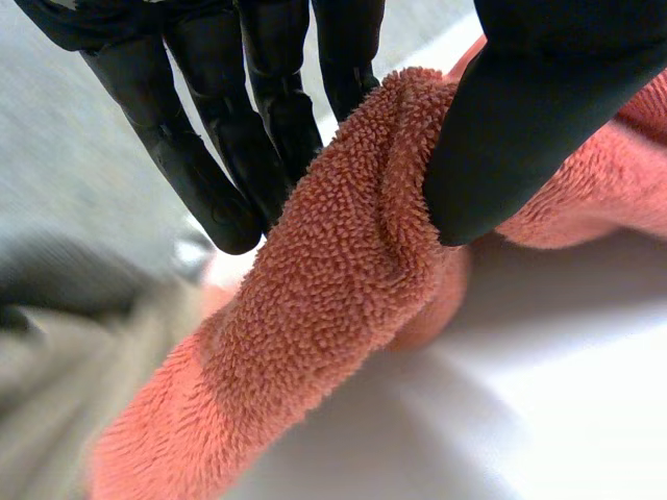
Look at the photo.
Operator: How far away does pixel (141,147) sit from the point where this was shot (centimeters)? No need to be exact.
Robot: 54
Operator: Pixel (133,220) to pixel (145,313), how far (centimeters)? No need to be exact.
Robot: 34
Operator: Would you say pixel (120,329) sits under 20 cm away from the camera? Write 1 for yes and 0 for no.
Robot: 0
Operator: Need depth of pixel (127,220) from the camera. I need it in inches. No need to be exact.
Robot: 22
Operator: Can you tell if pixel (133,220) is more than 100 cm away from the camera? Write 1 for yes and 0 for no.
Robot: 0
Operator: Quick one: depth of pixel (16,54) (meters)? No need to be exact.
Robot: 0.45
